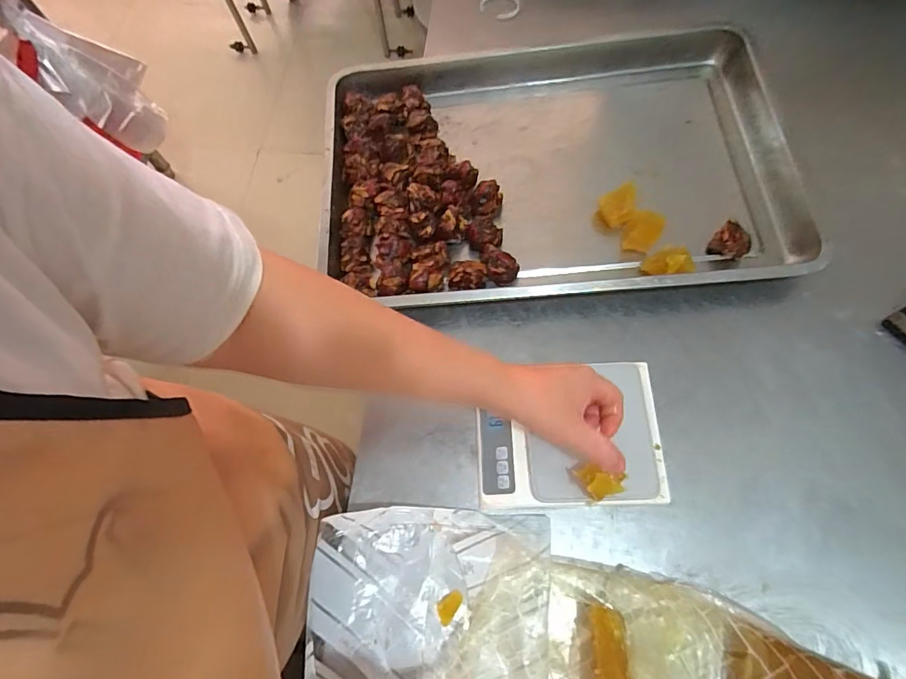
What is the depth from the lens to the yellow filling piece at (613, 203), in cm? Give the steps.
Opposite edges: (617, 187), (617, 230)
True size across the view ≈ 5.5 cm
Apparent size = 230 - 187 = 43 px
Focal length ≈ 480 px
Distance = focal length × true size / apparent size = 480 × 5.5 / 43 = 61.4 cm
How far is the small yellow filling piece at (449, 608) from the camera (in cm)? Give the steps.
Opposite edges: (459, 591), (441, 623)
True size across the view ≈ 3.6 cm
Apparent size = √((459 - 441)² + (623 - 591)²) = 37 px
Distance = focal length × true size / apparent size = 480 × 3.6 / 37 = 46.7 cm
